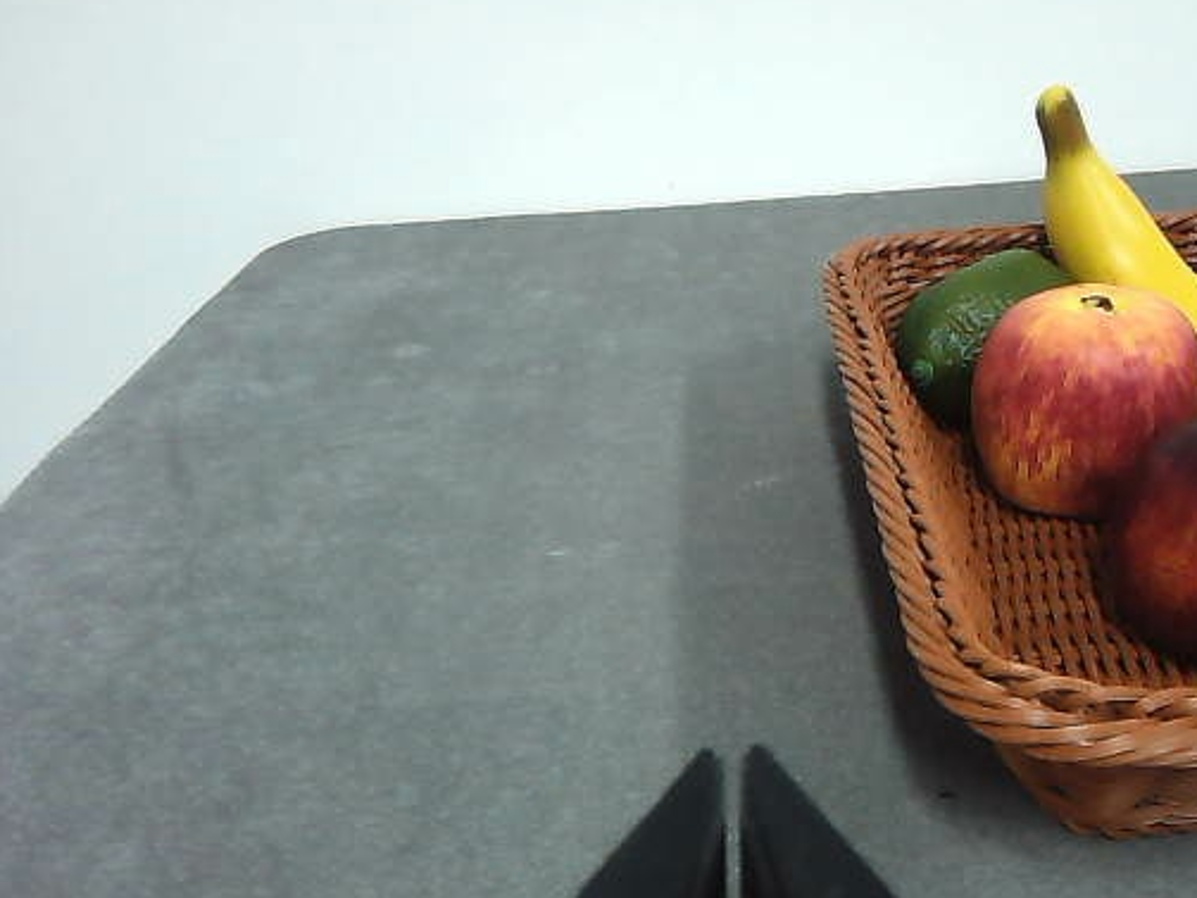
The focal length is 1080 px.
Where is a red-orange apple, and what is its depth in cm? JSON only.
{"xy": [1088, 370], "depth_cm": 31.6}
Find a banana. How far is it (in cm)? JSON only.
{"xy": [1105, 234], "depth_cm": 39.4}
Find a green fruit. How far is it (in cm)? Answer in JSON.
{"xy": [945, 322], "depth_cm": 38.6}
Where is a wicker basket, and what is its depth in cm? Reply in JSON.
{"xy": [1131, 744], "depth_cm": 20.5}
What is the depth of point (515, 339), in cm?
53.3
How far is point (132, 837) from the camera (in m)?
0.274
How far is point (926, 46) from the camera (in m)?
0.658
